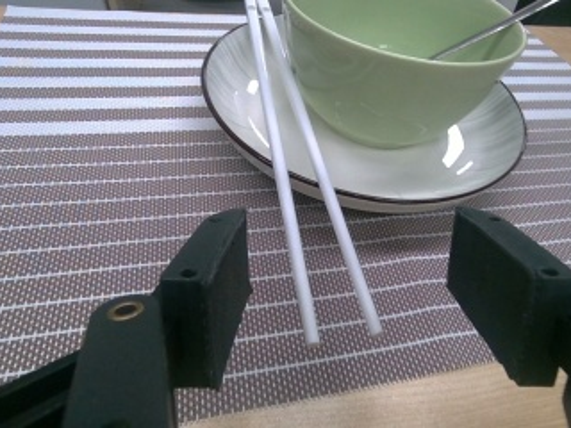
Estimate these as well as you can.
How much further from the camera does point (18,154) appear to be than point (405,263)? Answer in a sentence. From the viewpoint, point (18,154) is farther than point (405,263) by approximately 2.6 cm.
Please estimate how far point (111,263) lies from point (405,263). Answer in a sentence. In the real scene, point (111,263) and point (405,263) are separated by 12.8 cm, point to point.
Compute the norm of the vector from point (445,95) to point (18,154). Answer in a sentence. Point (445,95) and point (18,154) sit about 20.7 cm from each other.
